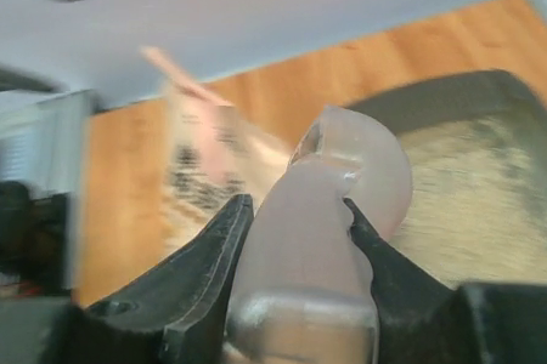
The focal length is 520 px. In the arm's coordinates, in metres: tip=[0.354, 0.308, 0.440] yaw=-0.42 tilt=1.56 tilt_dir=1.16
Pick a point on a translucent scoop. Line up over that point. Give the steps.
Translucent scoop: pixel (303, 330)
Going straight down, the gripper lands: below the picture
Error right in the picture ≈ 0.017 m
Error up in the picture ≈ -0.052 m (as if seen from straight overhead; perspective puts the point's pixel above the landing spot)
Picture right, in the arm's axes = (cos(yaw), sin(yaw)) = (cos(-0.42), sin(-0.42)) = (0.913, -0.408)
Picture up, in the arm's axes = (-sin(yaw), cos(yaw)) = (0.408, 0.913)
Move = error right × picture right + error up × picture up = 0.017 × (0.913, -0.408) + (-0.052) × (0.408, 0.913) = (-0.006, -0.054) m
Target = tip + move = (0.354, 0.308) + (-0.006, -0.054) = (0.348, 0.254) m
Distance to move = √((-0.006)² + (-0.054)²) = 0.054 m
Lined up before the move (within 0.02 m)? 0.054 ≥ 0.02, so no
